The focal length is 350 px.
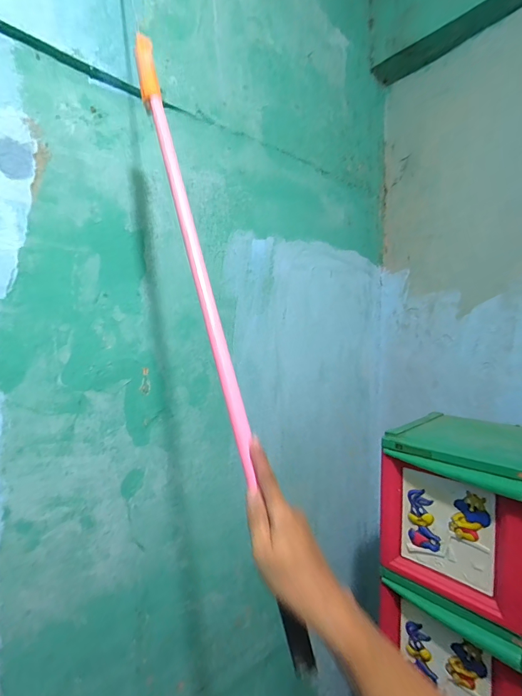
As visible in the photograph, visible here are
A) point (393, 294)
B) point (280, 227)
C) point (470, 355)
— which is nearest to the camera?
point (280, 227)

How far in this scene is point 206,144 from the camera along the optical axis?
35.63 inches

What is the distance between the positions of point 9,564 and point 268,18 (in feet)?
4.94

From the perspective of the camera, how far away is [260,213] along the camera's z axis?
3.361 ft

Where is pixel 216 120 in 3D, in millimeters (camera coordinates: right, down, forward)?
(-115, -591, 915)

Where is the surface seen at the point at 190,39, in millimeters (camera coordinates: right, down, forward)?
(-172, -753, 858)

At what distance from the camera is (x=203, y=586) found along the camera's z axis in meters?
0.93

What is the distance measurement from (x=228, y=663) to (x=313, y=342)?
3.174 feet

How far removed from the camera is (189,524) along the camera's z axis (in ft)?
2.96

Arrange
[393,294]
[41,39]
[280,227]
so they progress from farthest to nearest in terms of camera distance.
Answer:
[393,294] → [280,227] → [41,39]

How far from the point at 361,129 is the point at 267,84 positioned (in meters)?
0.47

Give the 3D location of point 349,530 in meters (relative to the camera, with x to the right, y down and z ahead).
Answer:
(0.343, 0.706, 1.363)

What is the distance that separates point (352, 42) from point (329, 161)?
501 mm

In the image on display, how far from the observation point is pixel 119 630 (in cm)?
80.0

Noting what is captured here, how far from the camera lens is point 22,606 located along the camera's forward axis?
2.219ft

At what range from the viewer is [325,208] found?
122.7 cm

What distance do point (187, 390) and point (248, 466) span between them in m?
0.50

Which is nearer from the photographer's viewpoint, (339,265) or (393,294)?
(339,265)

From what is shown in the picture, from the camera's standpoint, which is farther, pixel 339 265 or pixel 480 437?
pixel 339 265

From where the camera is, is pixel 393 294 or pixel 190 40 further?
pixel 393 294

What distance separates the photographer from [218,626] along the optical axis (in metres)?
0.97

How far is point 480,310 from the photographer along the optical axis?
117.7 centimetres

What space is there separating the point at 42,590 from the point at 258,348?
0.73 m
